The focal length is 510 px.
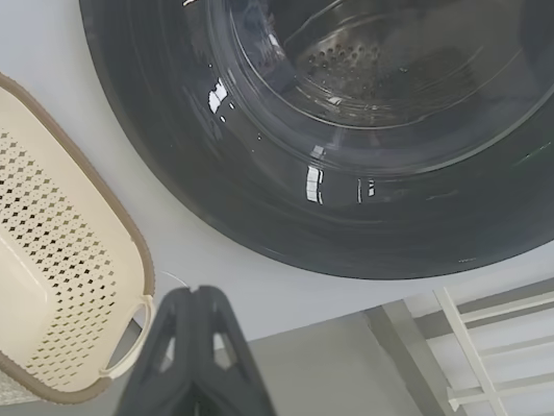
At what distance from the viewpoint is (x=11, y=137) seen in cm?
48.4

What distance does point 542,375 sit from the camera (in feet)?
5.749

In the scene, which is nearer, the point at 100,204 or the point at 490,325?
the point at 100,204

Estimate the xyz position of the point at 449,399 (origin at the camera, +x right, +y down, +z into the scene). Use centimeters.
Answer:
(56.3, 63.8, 177.5)

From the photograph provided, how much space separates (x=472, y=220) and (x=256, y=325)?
11.04 inches

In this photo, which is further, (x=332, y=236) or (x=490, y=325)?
(x=490, y=325)

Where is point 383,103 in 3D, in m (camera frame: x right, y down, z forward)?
(0.092, -0.090, 0.465)

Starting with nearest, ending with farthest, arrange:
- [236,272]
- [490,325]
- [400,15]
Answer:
[400,15] → [236,272] → [490,325]

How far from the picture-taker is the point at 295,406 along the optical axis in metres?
0.996

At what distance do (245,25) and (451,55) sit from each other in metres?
0.171

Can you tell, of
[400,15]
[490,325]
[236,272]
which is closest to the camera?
[400,15]

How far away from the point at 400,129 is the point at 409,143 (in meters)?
0.014

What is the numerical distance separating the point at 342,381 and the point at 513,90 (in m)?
0.975

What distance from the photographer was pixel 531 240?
1.458 feet

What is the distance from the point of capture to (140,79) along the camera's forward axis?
1.377 feet

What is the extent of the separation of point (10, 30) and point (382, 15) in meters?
0.331

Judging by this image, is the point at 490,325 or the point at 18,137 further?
the point at 490,325

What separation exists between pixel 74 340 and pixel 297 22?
0.371 meters

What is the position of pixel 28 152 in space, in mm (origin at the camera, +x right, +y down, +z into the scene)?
(-254, -56, 496)

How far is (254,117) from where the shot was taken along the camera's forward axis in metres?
0.474

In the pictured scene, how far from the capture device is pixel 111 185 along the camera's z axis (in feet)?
1.751

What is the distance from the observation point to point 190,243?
22.28 inches

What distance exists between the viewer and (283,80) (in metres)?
0.470
